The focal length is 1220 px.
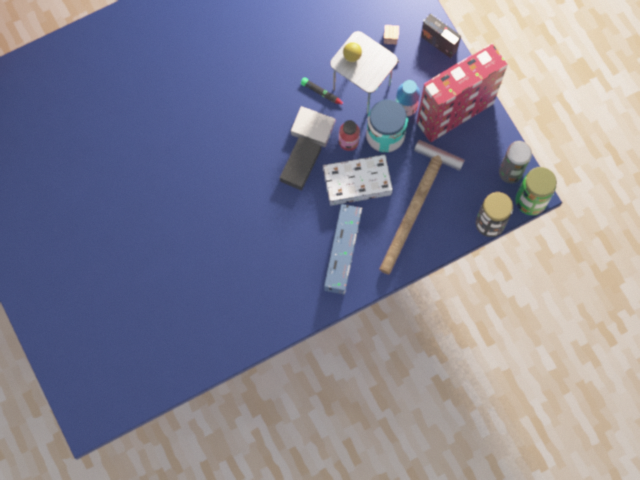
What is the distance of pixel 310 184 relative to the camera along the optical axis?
2.700 metres

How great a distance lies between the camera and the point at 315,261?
8.701 ft

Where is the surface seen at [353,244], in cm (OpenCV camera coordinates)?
(7.2, 1.0, 262.0)

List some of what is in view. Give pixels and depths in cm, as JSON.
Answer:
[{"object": "bottle", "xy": [349, 135], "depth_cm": 264.8}, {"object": "box", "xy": [343, 249], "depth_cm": 261.7}]

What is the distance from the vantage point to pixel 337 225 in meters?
2.631

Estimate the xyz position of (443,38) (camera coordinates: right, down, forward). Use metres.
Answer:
(0.276, -0.450, 2.719)

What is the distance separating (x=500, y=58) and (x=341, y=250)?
52.5 cm

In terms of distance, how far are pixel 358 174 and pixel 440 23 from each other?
0.390 m

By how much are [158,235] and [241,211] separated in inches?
7.44

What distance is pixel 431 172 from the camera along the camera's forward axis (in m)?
2.680

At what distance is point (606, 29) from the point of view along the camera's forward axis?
3529 millimetres

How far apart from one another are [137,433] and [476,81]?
135.3 cm

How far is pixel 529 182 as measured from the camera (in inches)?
100.56

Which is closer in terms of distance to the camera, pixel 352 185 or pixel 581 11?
pixel 352 185

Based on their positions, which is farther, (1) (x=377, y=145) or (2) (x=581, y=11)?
(2) (x=581, y=11)

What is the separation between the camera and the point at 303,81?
275.0 centimetres

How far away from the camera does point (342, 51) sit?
8.640 ft

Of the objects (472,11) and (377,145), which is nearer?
(377,145)
